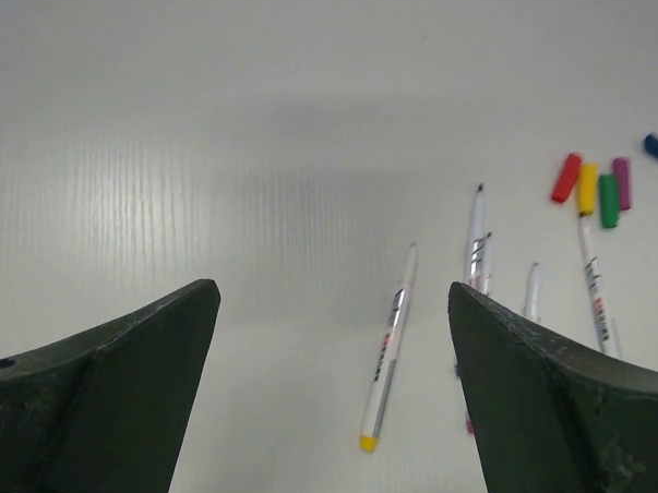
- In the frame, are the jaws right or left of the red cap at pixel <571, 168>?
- Left
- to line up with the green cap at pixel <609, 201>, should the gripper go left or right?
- Right
